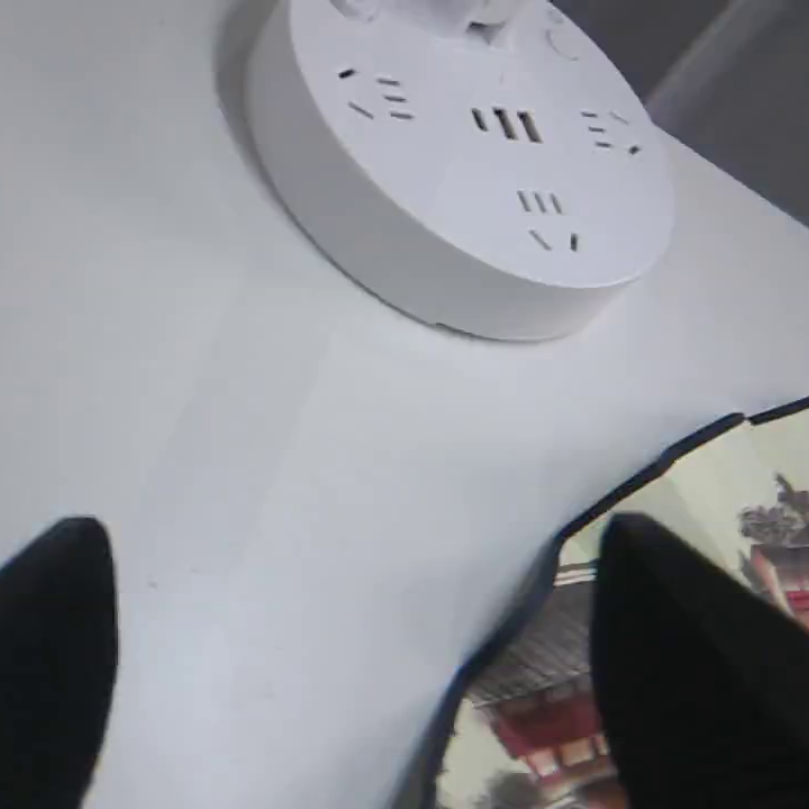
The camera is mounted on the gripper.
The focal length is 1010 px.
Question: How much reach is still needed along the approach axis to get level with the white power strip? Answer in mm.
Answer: 195 millimeters

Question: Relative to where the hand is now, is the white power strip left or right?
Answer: Right

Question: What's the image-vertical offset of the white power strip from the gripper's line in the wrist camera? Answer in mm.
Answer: 20 millimeters up

